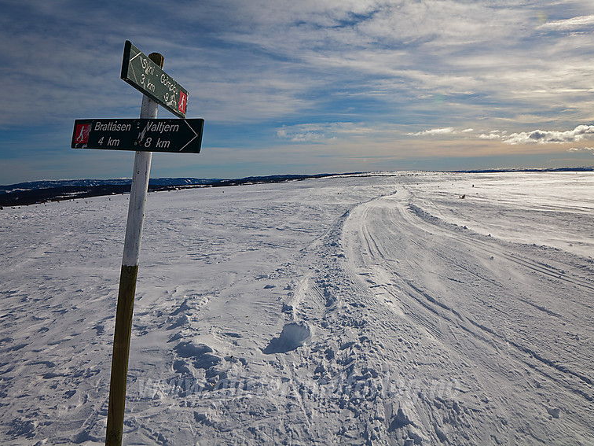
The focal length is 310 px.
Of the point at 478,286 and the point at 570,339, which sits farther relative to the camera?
the point at 478,286

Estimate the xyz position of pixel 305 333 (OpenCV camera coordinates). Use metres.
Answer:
(0.11, 1.53, 4.24)

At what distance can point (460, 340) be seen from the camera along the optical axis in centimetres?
414

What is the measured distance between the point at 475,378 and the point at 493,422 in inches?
22.3

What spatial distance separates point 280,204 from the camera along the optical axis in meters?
19.3

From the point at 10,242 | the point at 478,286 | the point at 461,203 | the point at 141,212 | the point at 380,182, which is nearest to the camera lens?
the point at 141,212

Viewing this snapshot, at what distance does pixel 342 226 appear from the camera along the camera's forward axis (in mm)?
12043

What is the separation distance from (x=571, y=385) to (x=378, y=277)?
3.50 metres

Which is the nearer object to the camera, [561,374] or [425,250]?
[561,374]

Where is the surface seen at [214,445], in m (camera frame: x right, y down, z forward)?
(-0.73, 1.95, 2.67)

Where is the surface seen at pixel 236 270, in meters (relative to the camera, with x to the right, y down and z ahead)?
(-1.43, 1.14, 7.26)

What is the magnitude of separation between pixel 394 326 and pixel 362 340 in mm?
697

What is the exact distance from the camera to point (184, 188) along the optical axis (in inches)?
1908

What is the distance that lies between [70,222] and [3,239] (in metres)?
3.63

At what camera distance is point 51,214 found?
56.8 ft

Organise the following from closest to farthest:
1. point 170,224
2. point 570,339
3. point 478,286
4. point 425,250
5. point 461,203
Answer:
point 570,339
point 478,286
point 425,250
point 170,224
point 461,203

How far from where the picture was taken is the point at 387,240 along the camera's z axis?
9671 mm

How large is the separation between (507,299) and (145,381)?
5.66 meters

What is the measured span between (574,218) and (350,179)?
4503cm

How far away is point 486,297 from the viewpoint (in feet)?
17.6

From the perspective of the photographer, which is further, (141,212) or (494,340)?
(494,340)

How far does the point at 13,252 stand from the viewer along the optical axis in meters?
9.04

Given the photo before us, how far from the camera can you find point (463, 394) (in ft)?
10.5
